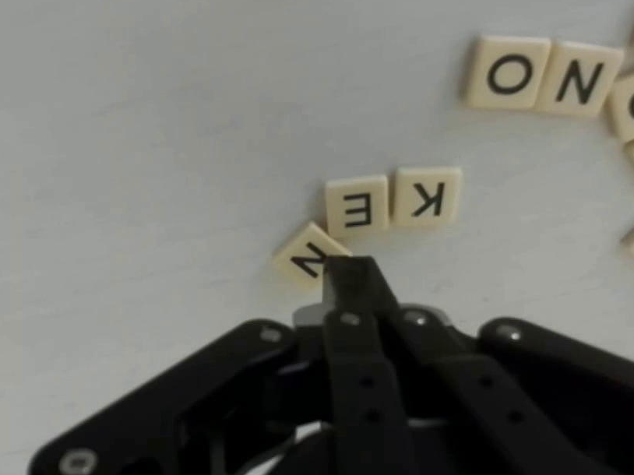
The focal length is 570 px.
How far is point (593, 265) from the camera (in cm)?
19.0
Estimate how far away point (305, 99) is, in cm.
16.0
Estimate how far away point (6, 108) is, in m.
0.160
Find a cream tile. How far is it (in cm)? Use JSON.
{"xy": [512, 58], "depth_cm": 15.0}
